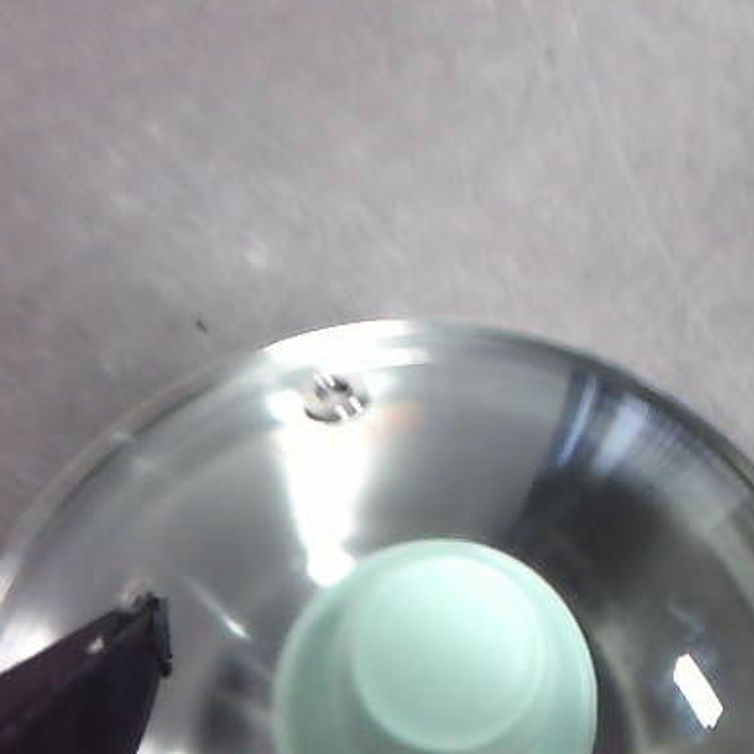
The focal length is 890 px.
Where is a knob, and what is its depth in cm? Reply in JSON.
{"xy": [437, 698], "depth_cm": 11.6}
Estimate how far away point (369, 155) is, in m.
0.403
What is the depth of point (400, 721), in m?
0.115
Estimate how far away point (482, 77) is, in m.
0.435
